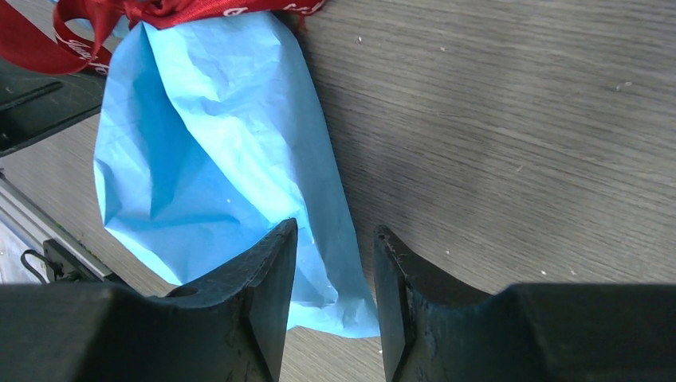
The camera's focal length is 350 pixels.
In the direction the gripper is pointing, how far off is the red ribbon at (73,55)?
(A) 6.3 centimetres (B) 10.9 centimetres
B
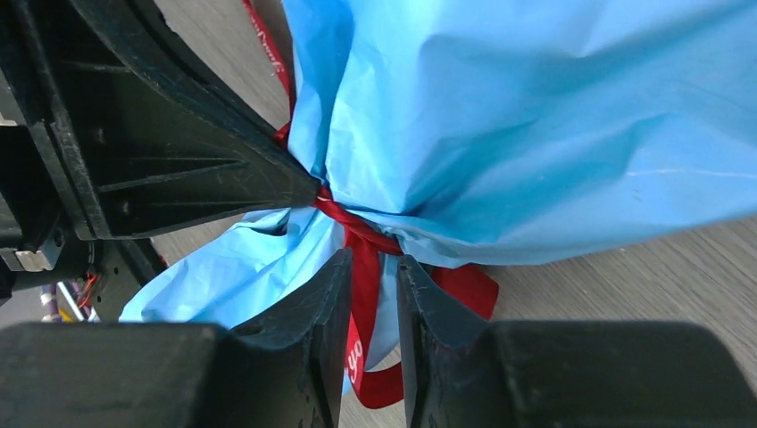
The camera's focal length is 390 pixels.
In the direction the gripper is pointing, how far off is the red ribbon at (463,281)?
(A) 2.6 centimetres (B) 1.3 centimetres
B
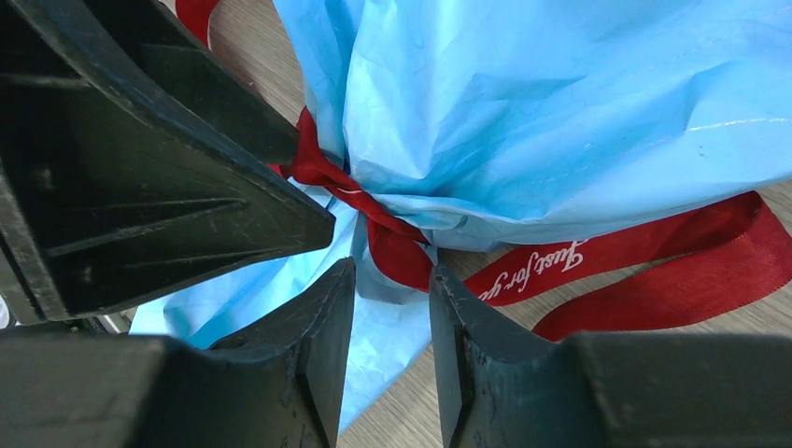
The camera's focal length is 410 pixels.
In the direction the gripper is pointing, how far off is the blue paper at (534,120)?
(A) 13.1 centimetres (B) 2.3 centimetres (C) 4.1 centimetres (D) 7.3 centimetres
B
